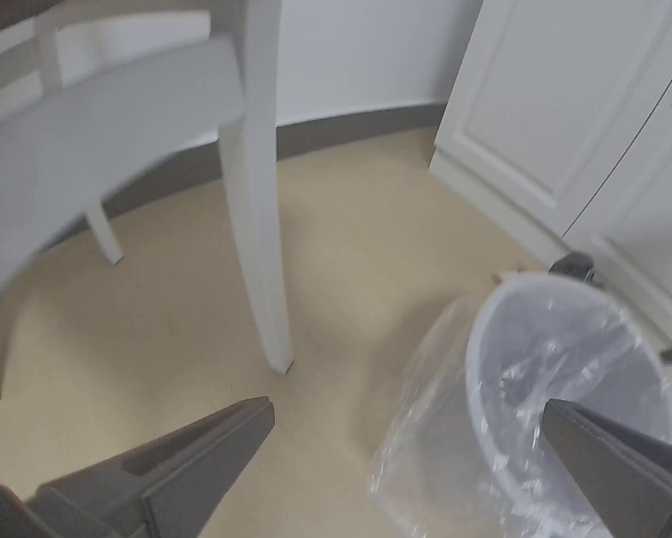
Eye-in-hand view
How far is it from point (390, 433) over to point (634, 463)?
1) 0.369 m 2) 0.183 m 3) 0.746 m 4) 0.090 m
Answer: 1
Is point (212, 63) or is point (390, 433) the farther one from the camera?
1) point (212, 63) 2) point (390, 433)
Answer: 2
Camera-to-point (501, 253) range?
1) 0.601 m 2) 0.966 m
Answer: 1
